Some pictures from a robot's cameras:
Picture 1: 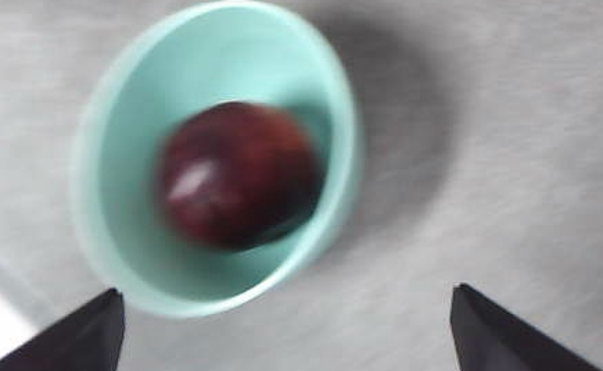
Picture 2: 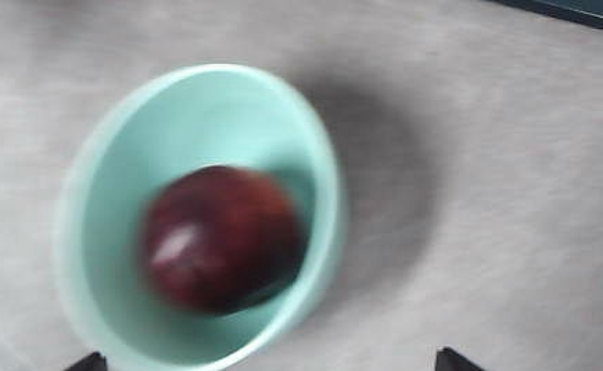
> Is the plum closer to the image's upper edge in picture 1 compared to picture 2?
yes
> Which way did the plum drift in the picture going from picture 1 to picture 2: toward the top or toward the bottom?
toward the bottom
